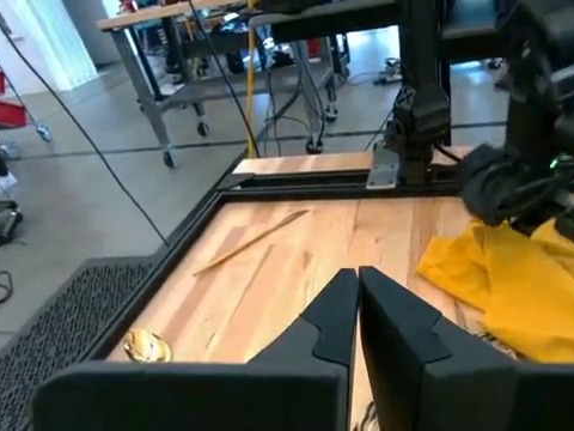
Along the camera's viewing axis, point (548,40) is 0.308 meters out.
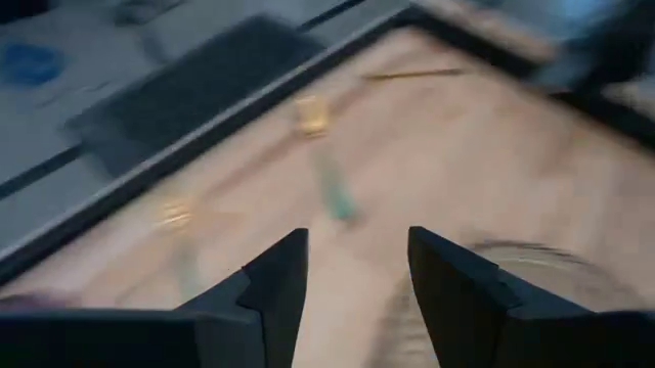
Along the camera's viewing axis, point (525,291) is 0.064 meters out.
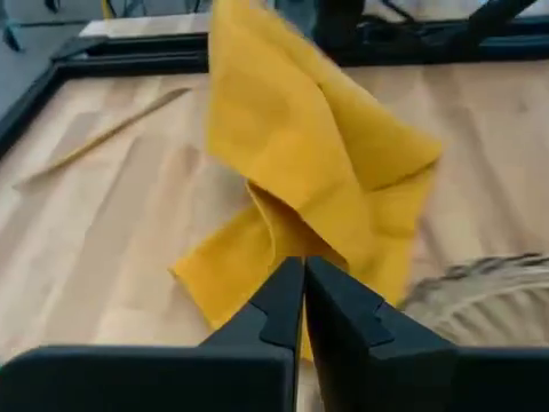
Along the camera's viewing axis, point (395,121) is 0.299 meters out.
